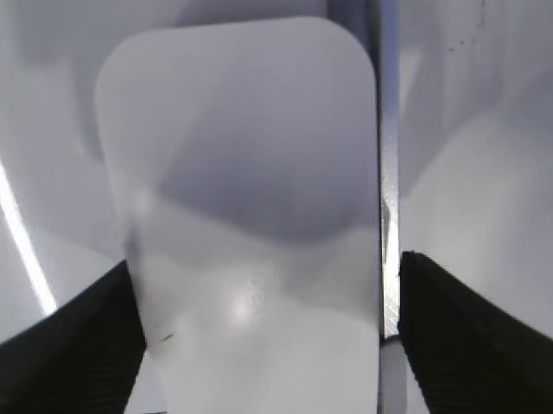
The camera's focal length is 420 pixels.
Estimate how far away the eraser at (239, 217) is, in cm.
9.7
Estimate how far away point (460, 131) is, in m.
0.135
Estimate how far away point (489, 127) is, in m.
0.135
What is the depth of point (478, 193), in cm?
14.3
